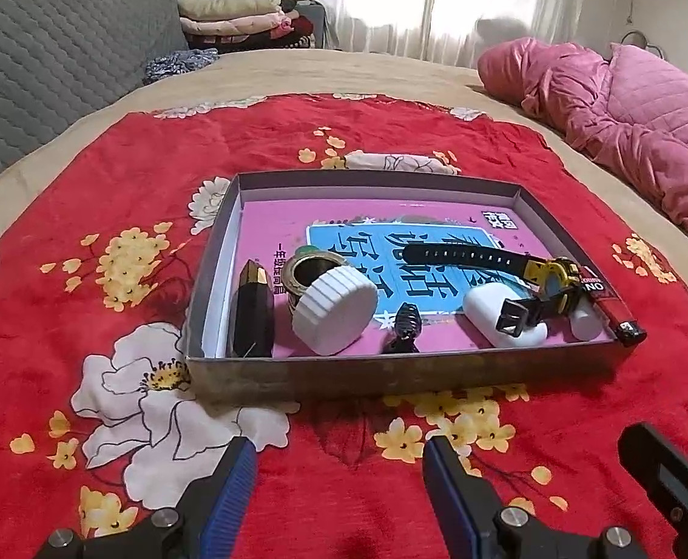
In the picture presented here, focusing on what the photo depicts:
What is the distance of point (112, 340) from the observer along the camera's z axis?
20.8 centimetres

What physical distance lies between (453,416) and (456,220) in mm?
212

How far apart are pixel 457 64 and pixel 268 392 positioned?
9.759 ft

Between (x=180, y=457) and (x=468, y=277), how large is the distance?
0.236 m

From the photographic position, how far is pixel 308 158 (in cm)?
43.2

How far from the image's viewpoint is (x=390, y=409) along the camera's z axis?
20.0 centimetres

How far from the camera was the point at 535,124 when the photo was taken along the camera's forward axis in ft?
2.716

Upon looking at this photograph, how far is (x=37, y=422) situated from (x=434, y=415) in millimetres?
243

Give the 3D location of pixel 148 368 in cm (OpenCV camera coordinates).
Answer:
(-11.4, 4.8, 19.0)

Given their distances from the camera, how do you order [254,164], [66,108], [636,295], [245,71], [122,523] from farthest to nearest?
[245,71] > [66,108] > [254,164] > [636,295] > [122,523]

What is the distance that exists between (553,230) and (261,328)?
288mm

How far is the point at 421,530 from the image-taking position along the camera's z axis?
0.143 meters

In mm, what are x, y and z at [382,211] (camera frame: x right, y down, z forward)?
(36, -65, 351)

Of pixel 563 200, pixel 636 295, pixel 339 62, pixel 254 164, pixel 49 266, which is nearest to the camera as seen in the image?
pixel 49 266

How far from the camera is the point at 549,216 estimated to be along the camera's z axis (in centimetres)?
32.9

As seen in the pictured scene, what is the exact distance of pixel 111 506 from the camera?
0.130 metres

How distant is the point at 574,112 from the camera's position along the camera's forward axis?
0.728 m

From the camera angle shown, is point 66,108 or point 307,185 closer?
point 307,185

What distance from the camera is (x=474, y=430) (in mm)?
189

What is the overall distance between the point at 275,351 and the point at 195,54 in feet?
5.022

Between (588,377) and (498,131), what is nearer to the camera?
(588,377)

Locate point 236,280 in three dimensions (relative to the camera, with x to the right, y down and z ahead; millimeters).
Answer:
(-78, -1, 263)

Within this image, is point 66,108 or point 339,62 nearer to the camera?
point 66,108
